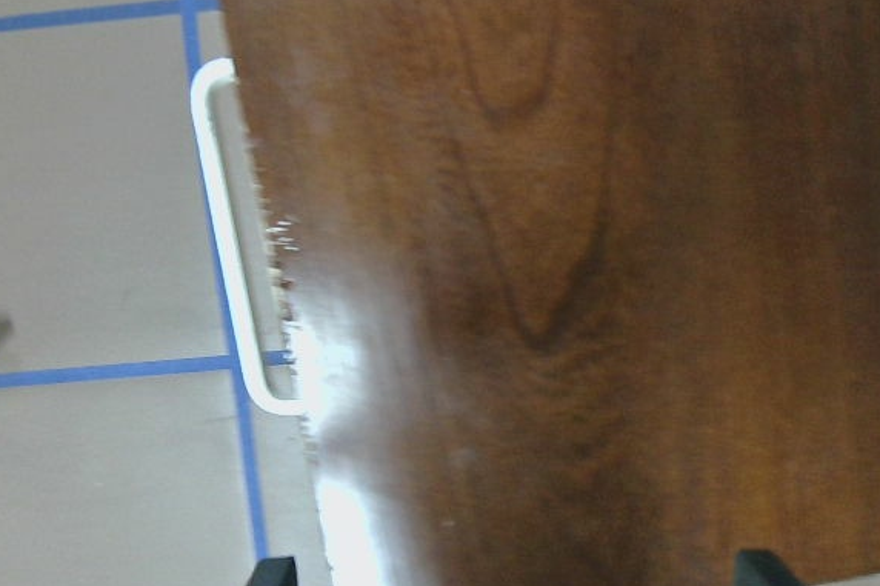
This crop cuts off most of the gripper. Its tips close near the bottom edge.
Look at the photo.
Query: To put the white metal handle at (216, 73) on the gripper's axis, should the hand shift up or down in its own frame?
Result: up
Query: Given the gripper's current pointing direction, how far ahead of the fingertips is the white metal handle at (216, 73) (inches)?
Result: 12.4
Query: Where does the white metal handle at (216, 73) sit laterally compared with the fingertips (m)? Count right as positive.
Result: -0.167
